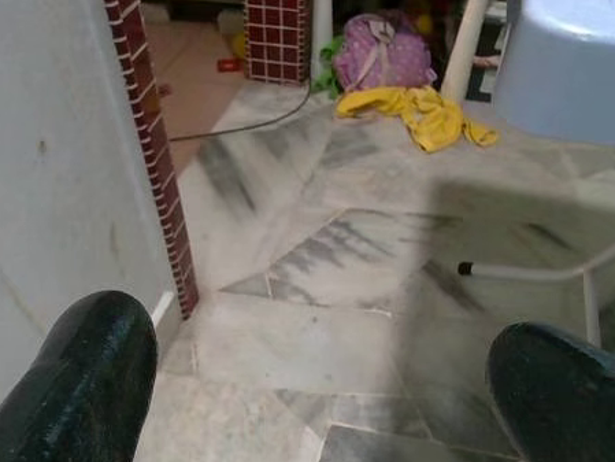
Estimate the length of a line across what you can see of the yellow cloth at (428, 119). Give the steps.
Actual size ≈ 36.5 cm
Edges: (359, 90), (490, 145)
Size in the image = √((490 - 359)² + (145 - 90)²) = 142 px
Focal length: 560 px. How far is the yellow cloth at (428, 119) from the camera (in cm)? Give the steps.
Depth = focal length · actual size / size in the image = 560 · 36.5 / 142 = 143.9 cm
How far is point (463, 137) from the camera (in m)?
1.402
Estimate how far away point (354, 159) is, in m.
1.338
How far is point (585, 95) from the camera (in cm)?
22.2
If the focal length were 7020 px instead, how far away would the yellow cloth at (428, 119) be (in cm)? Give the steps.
Depth = focal length · actual size / size in the image = 7020 · 36.5 / 142 = 1804.4 cm
